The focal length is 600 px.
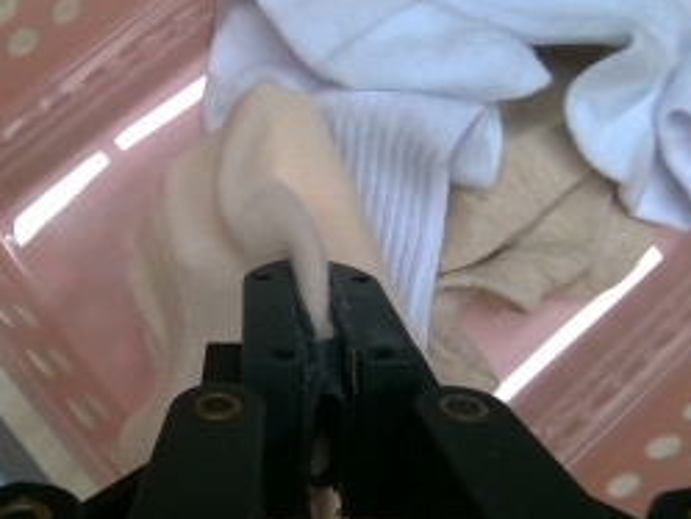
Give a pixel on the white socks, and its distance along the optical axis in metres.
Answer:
[442, 20], 0.163 metres

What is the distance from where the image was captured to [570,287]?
185mm

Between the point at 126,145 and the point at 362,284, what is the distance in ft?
0.343

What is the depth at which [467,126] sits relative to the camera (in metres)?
0.152

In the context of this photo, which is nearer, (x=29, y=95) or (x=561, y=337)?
(x=29, y=95)

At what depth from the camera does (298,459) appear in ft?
0.263

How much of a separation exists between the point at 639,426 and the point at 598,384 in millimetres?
15

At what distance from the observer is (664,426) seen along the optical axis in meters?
0.180

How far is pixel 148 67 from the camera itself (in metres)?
0.181

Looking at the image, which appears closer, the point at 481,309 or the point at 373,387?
the point at 373,387

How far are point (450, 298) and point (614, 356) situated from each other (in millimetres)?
61

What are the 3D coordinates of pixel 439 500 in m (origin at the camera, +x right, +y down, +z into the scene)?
(0.010, 0.027, 0.068)

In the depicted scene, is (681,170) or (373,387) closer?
(373,387)

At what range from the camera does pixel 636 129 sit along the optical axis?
0.594 feet

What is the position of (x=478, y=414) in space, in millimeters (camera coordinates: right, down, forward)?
(16, 19, 74)

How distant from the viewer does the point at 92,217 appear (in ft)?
0.562

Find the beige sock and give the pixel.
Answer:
[251, 201]

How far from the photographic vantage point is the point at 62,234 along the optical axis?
169mm

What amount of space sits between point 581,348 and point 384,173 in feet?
0.281
